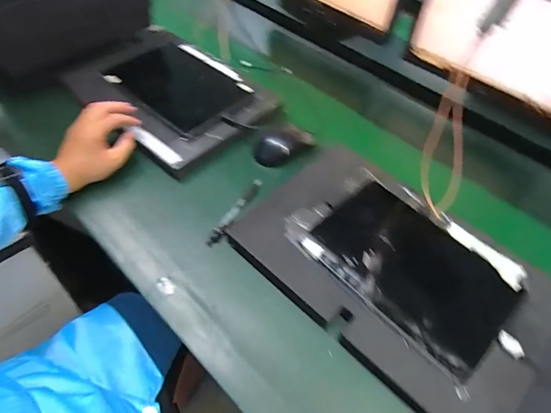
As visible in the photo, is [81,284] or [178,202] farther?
[81,284]

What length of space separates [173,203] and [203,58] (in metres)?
0.323

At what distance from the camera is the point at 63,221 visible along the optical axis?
925 mm

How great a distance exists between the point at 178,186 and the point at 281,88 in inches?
12.79

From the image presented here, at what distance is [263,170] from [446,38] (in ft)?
1.507

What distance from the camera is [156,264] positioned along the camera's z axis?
498 millimetres

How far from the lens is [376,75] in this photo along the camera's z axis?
2.870ft

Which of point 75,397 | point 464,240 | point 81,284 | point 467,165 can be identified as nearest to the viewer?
point 75,397

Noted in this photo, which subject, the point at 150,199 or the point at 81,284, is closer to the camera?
the point at 150,199

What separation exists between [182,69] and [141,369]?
0.521 metres

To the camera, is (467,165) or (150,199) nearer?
(150,199)

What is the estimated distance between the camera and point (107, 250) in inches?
19.92

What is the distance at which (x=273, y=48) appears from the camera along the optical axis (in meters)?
0.962

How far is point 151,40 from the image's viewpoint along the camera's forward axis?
2.564 ft

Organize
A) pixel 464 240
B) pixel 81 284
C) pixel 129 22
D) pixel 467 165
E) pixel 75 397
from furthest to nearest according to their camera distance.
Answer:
pixel 81 284, pixel 467 165, pixel 129 22, pixel 464 240, pixel 75 397

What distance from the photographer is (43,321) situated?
824 mm

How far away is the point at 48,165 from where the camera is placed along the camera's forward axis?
0.507m

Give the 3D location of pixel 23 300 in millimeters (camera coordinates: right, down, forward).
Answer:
(-542, 203, 796)

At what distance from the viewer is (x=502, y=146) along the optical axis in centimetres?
80.4

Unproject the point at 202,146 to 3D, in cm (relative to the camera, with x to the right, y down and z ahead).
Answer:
(-12.0, -9.9, 61.1)

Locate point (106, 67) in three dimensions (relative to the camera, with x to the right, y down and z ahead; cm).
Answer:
(-31.7, -26.0, 69.2)

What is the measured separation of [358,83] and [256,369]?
2.381ft

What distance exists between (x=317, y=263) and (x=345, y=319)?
0.078 meters
